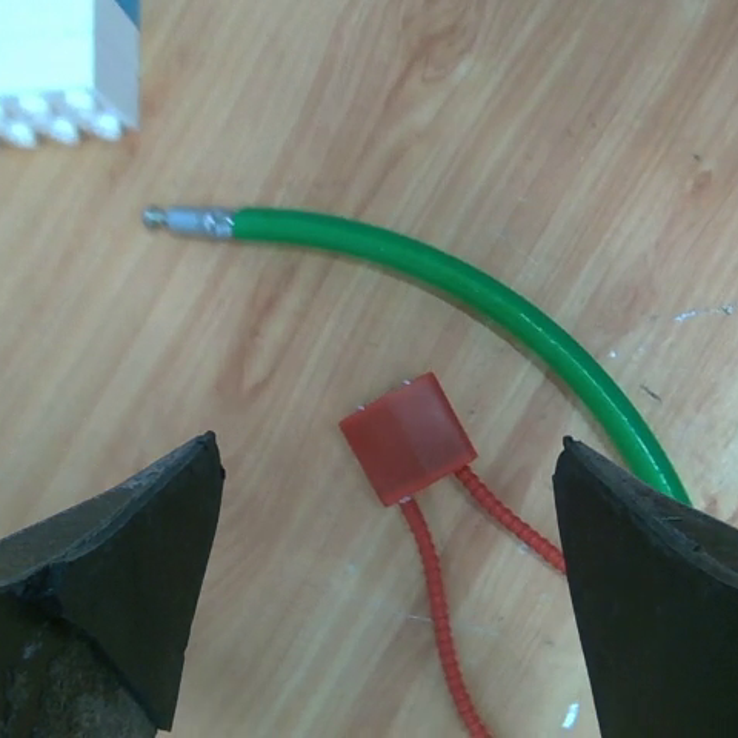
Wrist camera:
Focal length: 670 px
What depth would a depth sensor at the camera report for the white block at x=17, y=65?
I'd estimate 21.0 centimeters.
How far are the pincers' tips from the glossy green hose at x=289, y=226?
Approximately 10.3 centimeters.
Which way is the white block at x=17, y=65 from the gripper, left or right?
Easy: left.
